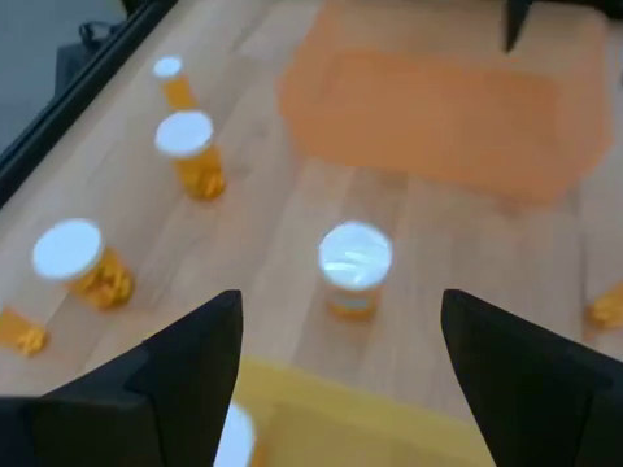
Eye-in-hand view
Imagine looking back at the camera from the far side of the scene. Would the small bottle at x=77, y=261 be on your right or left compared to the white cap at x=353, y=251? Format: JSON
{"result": "right"}
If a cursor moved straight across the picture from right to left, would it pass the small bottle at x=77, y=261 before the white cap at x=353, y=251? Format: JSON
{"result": "no"}
